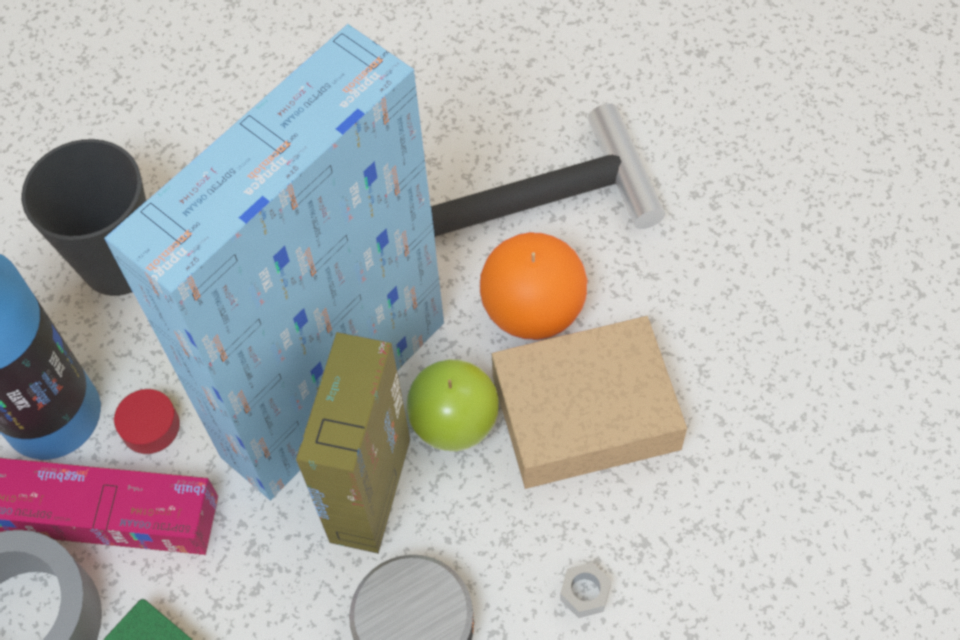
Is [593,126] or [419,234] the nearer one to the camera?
[419,234]

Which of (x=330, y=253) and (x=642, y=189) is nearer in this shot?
(x=330, y=253)

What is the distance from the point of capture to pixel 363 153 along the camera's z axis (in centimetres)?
81.6

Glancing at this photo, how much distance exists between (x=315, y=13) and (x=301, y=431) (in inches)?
16.99

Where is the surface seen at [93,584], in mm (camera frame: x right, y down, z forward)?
(-276, 189, 988)

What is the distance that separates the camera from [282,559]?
1.001 meters

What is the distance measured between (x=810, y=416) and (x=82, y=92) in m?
0.673

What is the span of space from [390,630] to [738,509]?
268mm

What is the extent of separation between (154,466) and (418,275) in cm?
25.0

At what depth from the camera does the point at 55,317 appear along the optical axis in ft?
3.610

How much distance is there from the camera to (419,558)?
3.155 feet

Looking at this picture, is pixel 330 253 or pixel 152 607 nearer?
pixel 330 253

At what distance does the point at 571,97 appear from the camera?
1184 millimetres

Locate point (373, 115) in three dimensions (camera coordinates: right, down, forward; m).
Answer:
(-0.061, -0.118, 0.798)

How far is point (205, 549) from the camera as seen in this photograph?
100.0 cm

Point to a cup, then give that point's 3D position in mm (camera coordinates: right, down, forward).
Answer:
[84,205], at (-313, -91, 1096)

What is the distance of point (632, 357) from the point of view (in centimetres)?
102.0

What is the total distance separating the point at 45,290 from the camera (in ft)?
3.649
